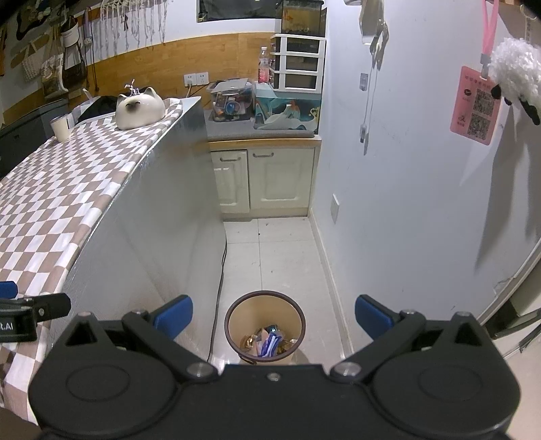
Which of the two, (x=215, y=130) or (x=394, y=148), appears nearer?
(x=394, y=148)

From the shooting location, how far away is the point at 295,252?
1.334 m

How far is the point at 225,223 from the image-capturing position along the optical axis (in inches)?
59.25

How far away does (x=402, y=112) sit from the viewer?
482 millimetres

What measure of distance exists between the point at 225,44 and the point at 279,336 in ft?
5.533

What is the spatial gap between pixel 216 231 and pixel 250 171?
37.4 centimetres

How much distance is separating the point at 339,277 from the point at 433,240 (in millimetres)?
630

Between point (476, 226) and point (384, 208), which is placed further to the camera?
point (384, 208)

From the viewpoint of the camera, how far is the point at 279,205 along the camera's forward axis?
58.23 inches

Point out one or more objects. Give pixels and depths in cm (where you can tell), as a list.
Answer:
- white tiled floor [274,250]: 134.5 cm
- pink card [475,105]

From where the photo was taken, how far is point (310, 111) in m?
1.146

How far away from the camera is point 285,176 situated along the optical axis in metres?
1.348

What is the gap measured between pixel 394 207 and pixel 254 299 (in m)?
0.523

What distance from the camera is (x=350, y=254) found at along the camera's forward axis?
2.943 feet

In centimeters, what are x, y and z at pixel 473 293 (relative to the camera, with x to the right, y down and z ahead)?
(31.9, 9.4, 30.6)

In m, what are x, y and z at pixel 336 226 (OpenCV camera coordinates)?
(0.259, -0.034, 1.058)

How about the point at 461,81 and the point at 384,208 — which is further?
the point at 384,208

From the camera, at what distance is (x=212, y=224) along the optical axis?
108.8 centimetres
